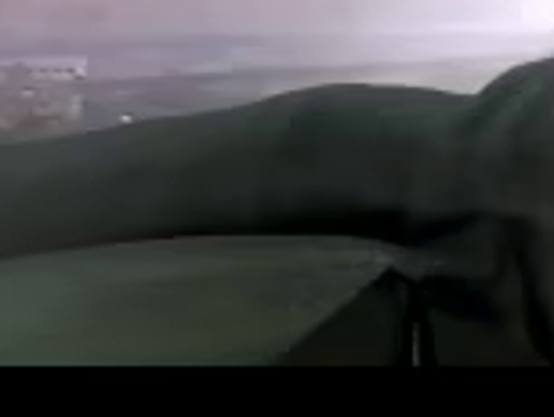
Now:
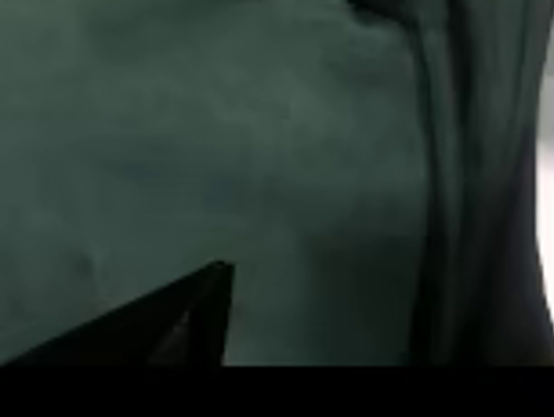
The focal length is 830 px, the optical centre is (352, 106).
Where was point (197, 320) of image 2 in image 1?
on the gripper
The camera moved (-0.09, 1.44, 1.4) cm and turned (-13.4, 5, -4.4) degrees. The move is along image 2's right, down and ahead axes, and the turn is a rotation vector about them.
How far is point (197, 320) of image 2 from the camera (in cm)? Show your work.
Match in image 1: it moves with the camera, so can't triangulate
Estimated depth ≈ 13.9 cm
